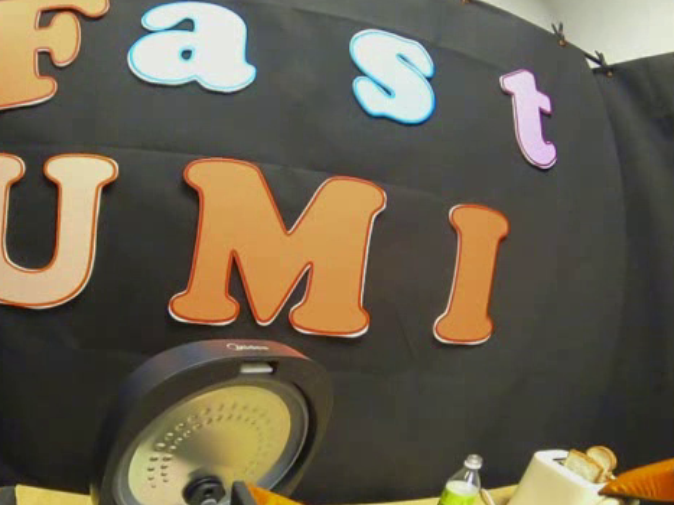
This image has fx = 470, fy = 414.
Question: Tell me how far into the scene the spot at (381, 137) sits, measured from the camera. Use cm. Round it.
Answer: 90

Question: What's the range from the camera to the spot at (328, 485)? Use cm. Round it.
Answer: 86

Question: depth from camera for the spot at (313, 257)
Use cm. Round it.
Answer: 83

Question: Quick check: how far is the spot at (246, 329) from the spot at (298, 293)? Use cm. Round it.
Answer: 12

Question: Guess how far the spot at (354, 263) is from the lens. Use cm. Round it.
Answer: 86

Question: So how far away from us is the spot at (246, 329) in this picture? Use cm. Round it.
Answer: 79

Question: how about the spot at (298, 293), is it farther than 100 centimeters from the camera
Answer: No.

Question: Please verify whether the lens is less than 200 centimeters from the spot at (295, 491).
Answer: Yes.

